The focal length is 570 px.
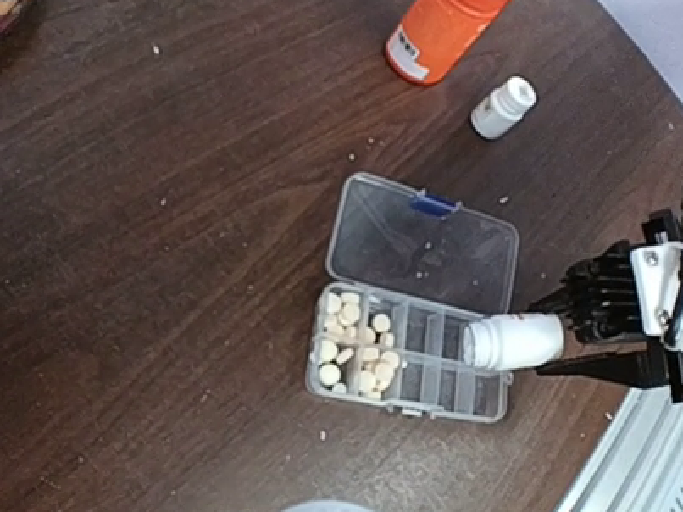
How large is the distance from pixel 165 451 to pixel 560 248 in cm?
32.2

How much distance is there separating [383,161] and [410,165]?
0.02 meters

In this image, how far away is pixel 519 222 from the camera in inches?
16.50

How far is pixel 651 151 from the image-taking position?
1.737 ft

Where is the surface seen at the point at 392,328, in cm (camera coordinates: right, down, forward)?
(3.0, 4.3, 34.0)

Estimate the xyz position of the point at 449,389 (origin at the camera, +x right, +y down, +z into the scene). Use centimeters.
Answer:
(6.8, 8.3, 34.6)

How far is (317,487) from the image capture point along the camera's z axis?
298 mm

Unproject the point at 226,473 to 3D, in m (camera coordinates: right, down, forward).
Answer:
(-0.060, 0.115, 0.283)

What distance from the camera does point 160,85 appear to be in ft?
1.13

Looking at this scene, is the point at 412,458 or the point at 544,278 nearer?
the point at 412,458

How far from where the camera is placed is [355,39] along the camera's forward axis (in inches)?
16.60

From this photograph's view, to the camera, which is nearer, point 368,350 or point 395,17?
point 368,350

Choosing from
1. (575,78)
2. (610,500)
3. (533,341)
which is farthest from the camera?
(575,78)

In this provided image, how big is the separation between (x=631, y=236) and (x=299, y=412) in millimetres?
340

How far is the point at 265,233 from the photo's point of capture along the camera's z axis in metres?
0.34

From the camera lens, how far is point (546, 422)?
368mm

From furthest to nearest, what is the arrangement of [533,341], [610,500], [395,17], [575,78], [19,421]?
[575,78] > [395,17] > [610,500] > [533,341] > [19,421]

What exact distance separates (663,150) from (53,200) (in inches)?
22.56

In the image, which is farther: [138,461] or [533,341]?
[533,341]

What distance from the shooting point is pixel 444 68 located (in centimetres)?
41.3

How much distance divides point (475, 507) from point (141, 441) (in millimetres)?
204

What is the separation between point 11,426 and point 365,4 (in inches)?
15.70

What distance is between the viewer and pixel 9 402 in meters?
0.25
